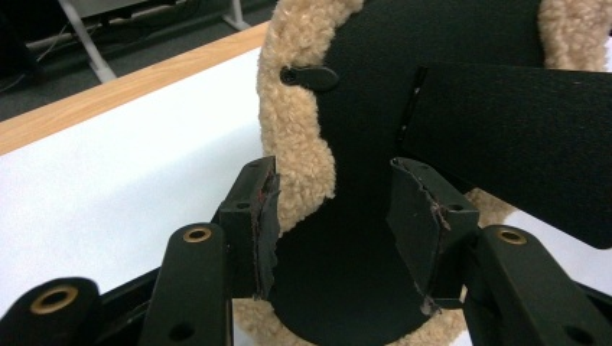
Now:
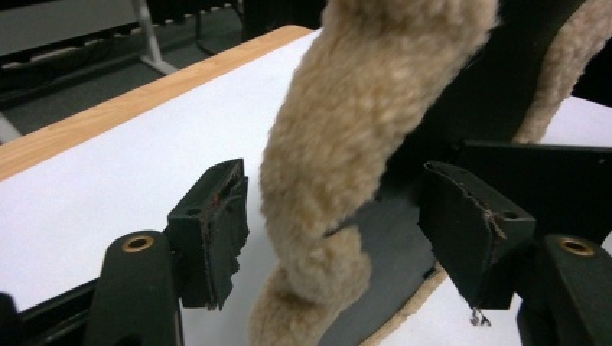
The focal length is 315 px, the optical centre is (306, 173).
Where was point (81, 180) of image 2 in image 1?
[179, 112]
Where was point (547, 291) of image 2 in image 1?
on the gripper
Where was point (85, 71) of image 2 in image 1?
[175, 28]
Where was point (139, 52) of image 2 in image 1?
[222, 12]
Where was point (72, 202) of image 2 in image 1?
[171, 130]
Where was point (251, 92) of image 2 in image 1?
hidden
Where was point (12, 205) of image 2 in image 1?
[125, 127]
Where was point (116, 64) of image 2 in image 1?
[201, 22]
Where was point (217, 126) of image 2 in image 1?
hidden
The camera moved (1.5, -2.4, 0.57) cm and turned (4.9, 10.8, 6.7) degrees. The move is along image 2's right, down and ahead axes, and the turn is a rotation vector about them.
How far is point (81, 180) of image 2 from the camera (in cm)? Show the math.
In image 1: (179, 112)
Lens distortion: small
Corrected for the turn = (179, 112) rotated by (-4.9, -10.8, -6.7) degrees = (100, 155)
Parallax in y = 155 - 180 = -25 px
Pixels from centre = 155 - 173 = -18 px
Depth = (focal length * move down - pixels from centre * move ahead) / parallax = (315 * (-2.4) - (-18) * 0.57) / (-25) = (-756 - (-10.26)) / (-25) = -745.74 / (-25) = 29.8 cm
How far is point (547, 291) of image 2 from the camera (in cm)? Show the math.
In image 1: it moves with the camera, so can't triangulate
Depth by eye ~ 5.7 cm
